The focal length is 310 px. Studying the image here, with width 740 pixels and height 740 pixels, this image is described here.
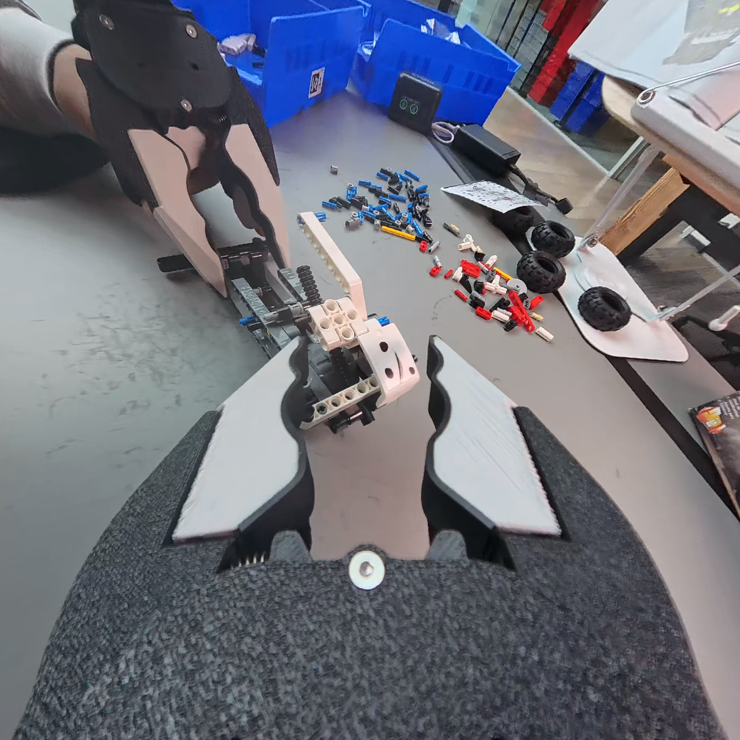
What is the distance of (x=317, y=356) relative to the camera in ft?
0.568

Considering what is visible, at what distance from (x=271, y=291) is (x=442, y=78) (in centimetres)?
57.4

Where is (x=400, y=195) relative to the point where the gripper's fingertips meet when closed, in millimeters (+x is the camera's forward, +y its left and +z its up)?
(249, -39, 212)

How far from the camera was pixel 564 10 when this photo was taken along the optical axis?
137.52 inches

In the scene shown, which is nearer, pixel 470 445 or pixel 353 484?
pixel 470 445

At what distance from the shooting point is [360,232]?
0.335 m

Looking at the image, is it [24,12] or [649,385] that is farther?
[649,385]

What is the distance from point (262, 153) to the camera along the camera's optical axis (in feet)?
0.727

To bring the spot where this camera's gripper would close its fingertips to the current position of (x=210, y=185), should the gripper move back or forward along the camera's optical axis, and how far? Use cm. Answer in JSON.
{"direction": "forward", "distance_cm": 10.3}

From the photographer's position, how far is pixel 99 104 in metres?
0.168

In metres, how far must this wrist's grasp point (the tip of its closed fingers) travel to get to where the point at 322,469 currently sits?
0.091

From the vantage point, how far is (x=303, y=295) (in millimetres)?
197

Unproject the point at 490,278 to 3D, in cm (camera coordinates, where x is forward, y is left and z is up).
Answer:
(34.8, -13.5, 10.3)

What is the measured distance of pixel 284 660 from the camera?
42 millimetres

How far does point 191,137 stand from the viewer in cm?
20.9

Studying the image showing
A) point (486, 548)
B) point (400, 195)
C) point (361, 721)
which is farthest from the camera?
point (400, 195)

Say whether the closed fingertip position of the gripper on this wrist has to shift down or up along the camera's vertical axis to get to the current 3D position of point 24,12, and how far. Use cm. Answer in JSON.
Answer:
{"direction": "up", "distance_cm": 22.1}

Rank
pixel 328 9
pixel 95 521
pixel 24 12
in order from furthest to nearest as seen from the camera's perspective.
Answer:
1. pixel 328 9
2. pixel 24 12
3. pixel 95 521

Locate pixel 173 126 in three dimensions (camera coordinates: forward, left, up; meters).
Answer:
(0.198, 0.125, 0.155)

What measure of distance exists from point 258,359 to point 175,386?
0.174 feet

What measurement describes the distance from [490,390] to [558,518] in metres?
0.043

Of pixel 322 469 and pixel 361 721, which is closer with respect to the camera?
pixel 361 721

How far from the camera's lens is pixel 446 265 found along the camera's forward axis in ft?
1.137

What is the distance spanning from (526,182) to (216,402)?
23.62 inches

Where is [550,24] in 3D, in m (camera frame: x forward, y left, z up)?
(3.622, -2.102, 4.026)

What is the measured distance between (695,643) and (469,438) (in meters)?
0.269

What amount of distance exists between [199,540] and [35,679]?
5.64 inches
